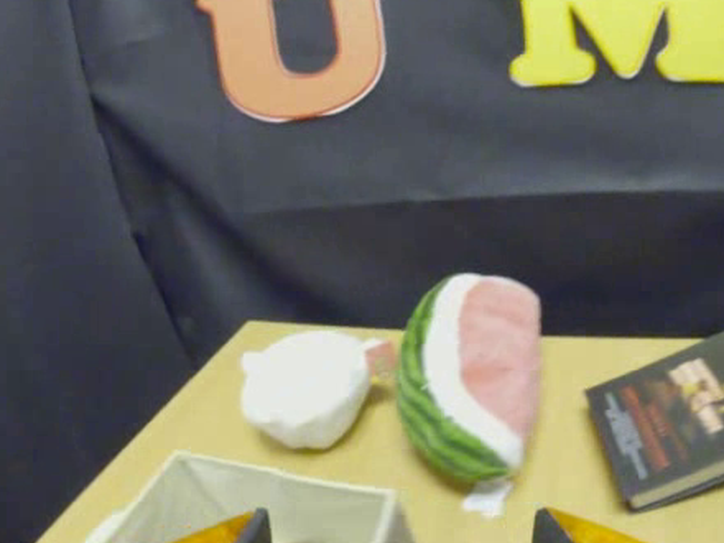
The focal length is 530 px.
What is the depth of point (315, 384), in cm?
53.9
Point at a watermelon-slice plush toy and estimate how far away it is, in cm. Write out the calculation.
Position in the image: (471, 341)
Endpoints: (397, 375), (538, 383)
Apparent size = sqrt((538 - 397)**2 + (383 - 375)**2) = 141 px
Physical size ~ 13.7 cm
Depth = focal length * physical size / apparent size = 530 * 13.7 / 141 = 51.5 cm
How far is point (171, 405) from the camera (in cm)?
70.2
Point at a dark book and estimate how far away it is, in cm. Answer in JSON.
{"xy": [698, 415], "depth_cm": 44.2}
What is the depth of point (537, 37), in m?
0.64
